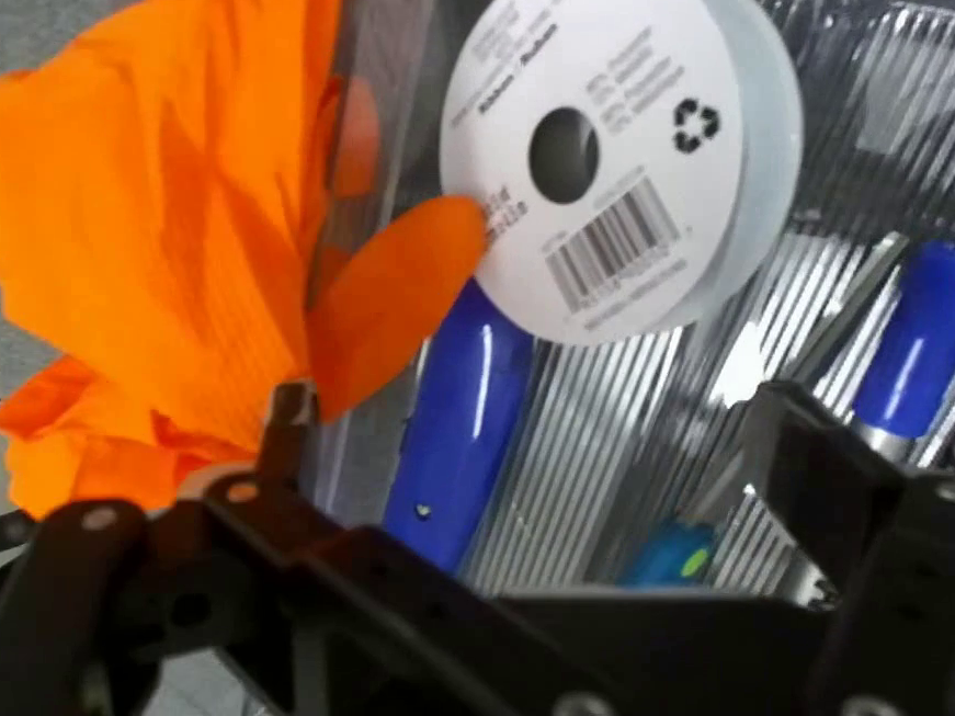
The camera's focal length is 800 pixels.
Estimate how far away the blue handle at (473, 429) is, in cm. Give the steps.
Real span ≈ 2.8 cm
Edge pixels: (413, 413), (511, 440)
Span in pixels = sqrt((511 - 413)^2 + (440 - 413)^2) = 102 px
Distance from the camera = focal length * real span / span in pixels = 800 * 2.8 / 102 = 22.0 cm
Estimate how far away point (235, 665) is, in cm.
11.3
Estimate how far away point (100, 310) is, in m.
0.17
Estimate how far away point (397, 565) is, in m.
0.09
